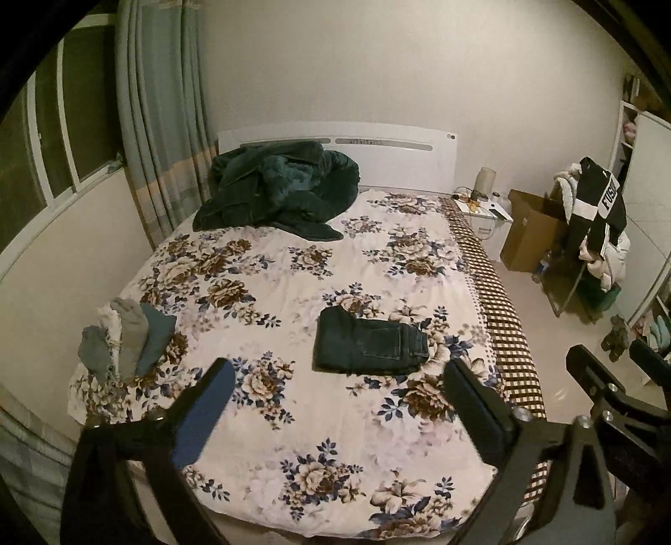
**Question:** Let me know the depth of the spot at pixel [398, 400]. [inches]
**Answer:** 24.7 inches

**Question:** Let me know the depth of the spot at pixel [303, 282]. [inches]
**Answer:** 38.1 inches

**Question:** Let me know the depth of the spot at pixel [356, 273]. [inches]
**Answer:** 39.7 inches

**Question:** Let me know the depth of the spot at pixel [169, 227]. [inches]
**Answer:** 53.7 inches

**Question:** Let me know the depth of the spot at pixel [300, 352]. [inches]
**Answer:** 29.2 inches

**Question:** Let me know the depth of the spot at pixel [342, 105]. [inches]
**Answer:** 56.7 inches

**Question:** From where this photo was taken, how far away is the spot at pixel [168, 381] (inches)?
**Answer:** 24.9 inches

**Question:** Find the real distance, not the image one, between the spot at pixel [398, 400] and the spot at pixel [168, 381]. [inches]
**Answer:** 27.2 inches

